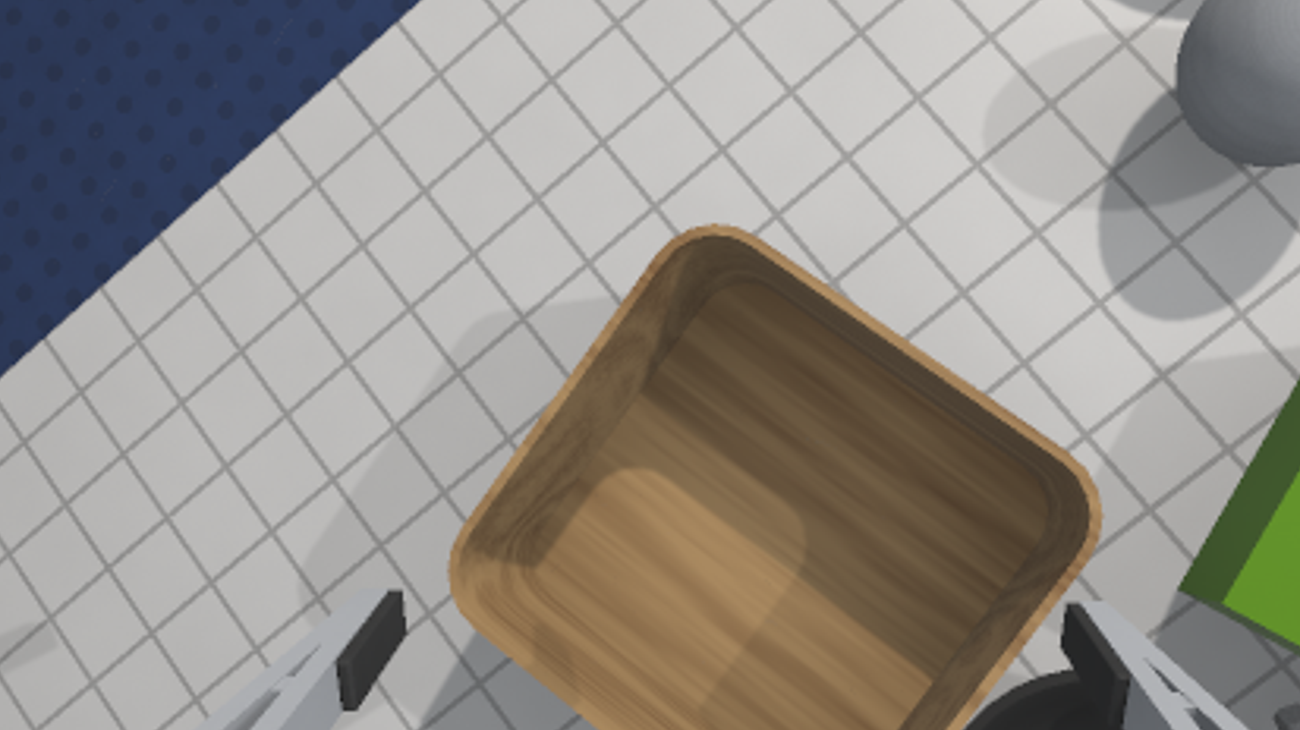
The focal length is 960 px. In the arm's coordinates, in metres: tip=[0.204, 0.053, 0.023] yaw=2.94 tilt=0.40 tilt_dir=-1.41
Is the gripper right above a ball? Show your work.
Ball: pixel (1295, 55)
Spot straight below the gripper: (799, 561)
Gap right in the image ~ 0.105 m
Gap up in the image ~ 0.110 m
Image right, in the arm's axes = (cos(yaw), sin(yaw)) = (cos(2.94), sin(2.94)) = (-0.980, 0.200)
Image up, in the arm's axes = (-sin(yaw), cos(yaw)) = (-0.200, -0.980)
Move = gap right * image right + gap up * image up = 0.105 * (-0.980, 0.200) + 0.110 * (-0.200, -0.980) = (-0.125, -0.087) m
New position = tip + move = (0.204, 0.053) + (-0.125, -0.087) = (0.079, -0.034) m
Length of the move = sqrt((-0.125)**2 + (-0.087)**2) = 0.152 m
Lined up (within 0.02 m)? 0.152 >= 0.02, so no
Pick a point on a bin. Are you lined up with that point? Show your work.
Bin: pixel (772, 549)
Spot straight below the gripper: (799, 561)
Gap right in the image ~ -0.007 m
Gap up in the image ~ 0.003 m
Image right, in the arm's axes = (cos(yaw), sin(yaw)) = (cos(2.94), sin(2.94)) = (-0.980, 0.200)
Image up, in the arm's axes = (-sin(yaw), cos(yaw)) = (-0.200, -0.980)
Move = gap right * image right + gap up * image up = -0.007 * (-0.980, 0.200) + 0.003 * (-0.200, -0.980) = (0.006, -0.004) m
New position = tip + move = (0.204, 0.053) + (0.006, -0.004) = (0.210, 0.049) m
Length of the move = sqrt(0.006**2 + (-0.004)**2) = 0.007 m
Lined up (within 0.02 m)? 0.007 < 0.02, so yes
